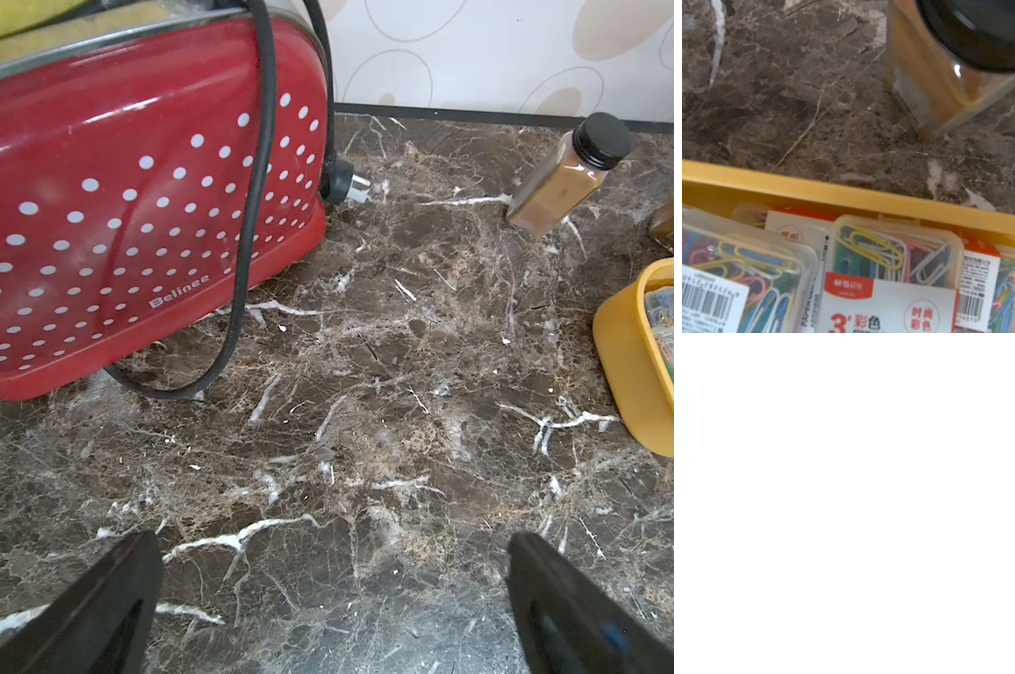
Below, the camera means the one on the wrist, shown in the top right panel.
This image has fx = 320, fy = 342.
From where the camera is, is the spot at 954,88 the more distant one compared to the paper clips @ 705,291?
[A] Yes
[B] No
B
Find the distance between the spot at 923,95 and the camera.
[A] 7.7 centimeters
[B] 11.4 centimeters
B
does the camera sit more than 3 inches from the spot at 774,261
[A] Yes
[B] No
A
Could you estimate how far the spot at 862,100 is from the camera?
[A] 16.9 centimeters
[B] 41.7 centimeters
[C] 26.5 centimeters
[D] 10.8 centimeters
A
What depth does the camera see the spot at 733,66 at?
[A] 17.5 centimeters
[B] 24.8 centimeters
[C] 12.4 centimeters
A
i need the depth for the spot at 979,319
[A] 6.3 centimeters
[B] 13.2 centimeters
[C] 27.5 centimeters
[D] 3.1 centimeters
B
